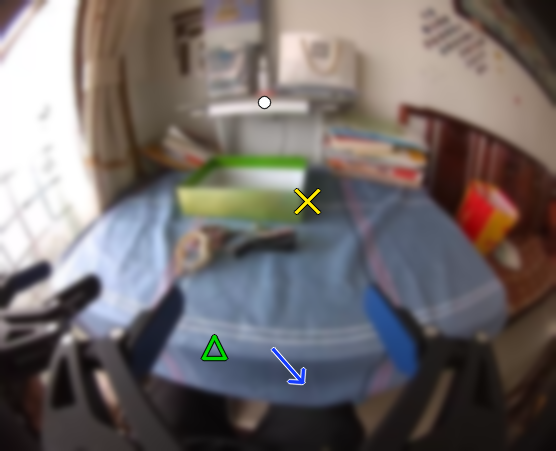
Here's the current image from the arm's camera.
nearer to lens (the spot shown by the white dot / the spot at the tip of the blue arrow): spot at the tip of the blue arrow
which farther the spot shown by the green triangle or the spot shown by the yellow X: spot shown by the yellow X
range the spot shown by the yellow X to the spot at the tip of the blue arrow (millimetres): 387
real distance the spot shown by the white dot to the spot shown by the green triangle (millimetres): 492
